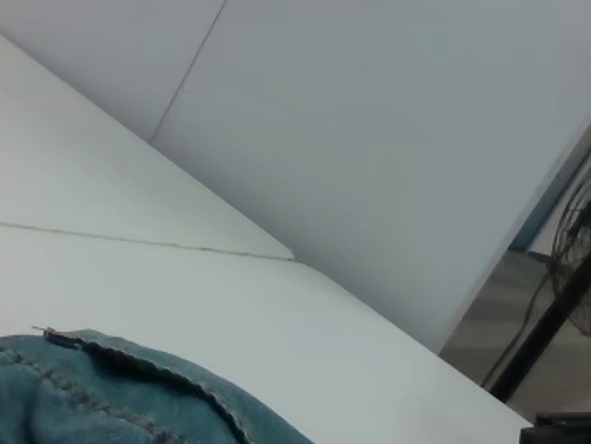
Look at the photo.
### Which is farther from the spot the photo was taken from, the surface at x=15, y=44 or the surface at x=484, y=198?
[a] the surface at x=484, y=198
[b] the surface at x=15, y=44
b

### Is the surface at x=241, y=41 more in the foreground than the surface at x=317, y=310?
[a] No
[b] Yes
a

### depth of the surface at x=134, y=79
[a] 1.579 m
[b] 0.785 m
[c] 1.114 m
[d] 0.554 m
c

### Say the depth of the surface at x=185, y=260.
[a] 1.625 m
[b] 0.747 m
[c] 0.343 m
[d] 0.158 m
b

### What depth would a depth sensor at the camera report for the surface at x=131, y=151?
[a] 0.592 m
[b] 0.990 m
b

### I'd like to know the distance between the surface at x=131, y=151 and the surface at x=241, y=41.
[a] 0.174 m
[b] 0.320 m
a

